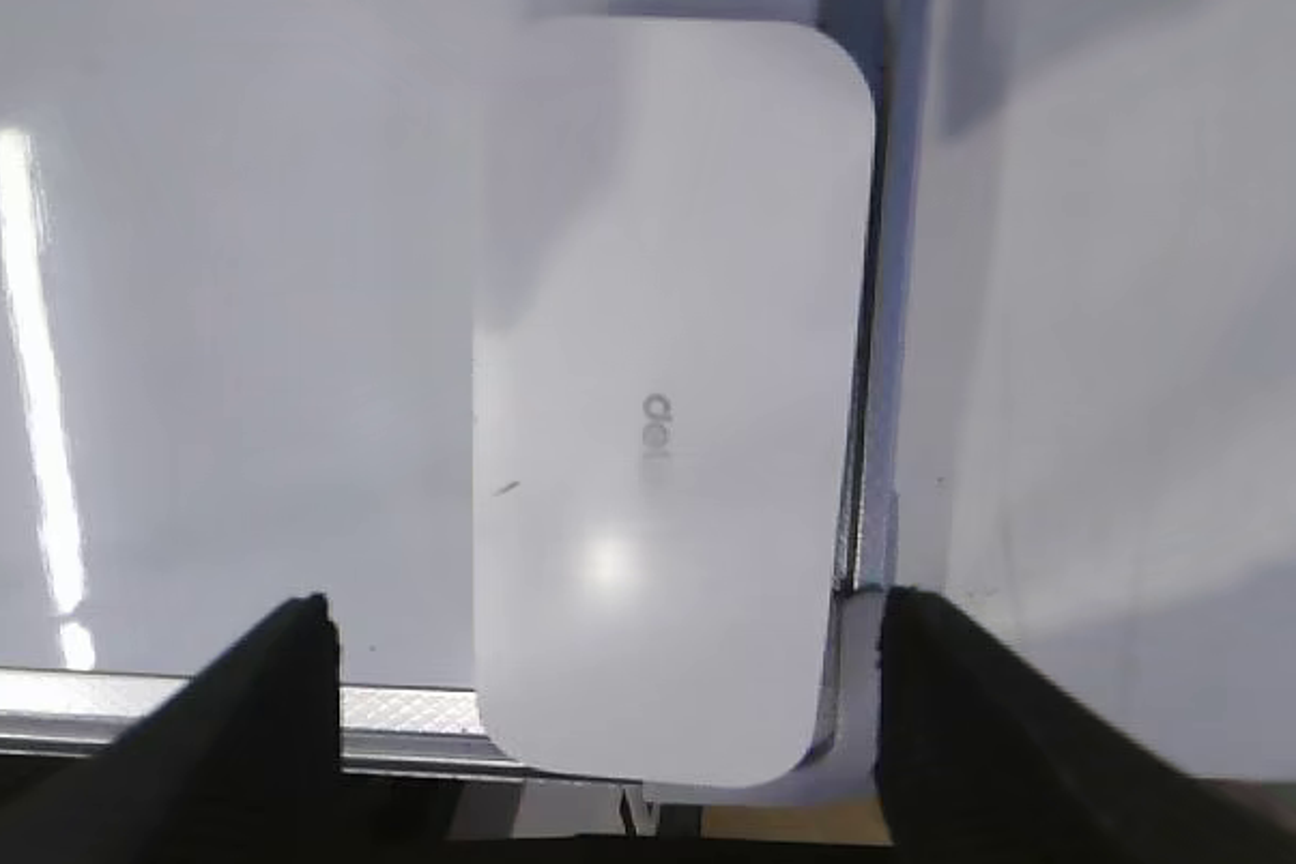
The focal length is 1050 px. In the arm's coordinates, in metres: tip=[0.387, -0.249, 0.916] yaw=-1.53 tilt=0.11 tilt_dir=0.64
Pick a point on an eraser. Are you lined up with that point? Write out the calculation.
Eraser: pixel (663, 394)
Spot straight below the gripper: (618, 485)
Gap right in the image ≈ 0.008 m
Gap up in the image ≈ 0.016 m
Image right, in the arm's axes = (cos(yaw), sin(yaw)) = (cos(-1.53), sin(-1.53)) = (0.041, -0.999)
Image up, in the arm's axes = (-sin(yaw), cos(yaw)) = (0.999, 0.041)
Move = gap right · image right + gap up · image up = 0.008 · (0.041, -0.999) + 0.016 · (0.999, 0.041) = (0.016, -0.007) m
Target = tip + move = (0.387, -0.249) + (0.016, -0.007) = (0.403, -0.256) m
Distance to move = √(0.016² + (-0.007)²) = 0.017 m
Lined up (within 0.02 m)? 0.017 < 0.02, so yes
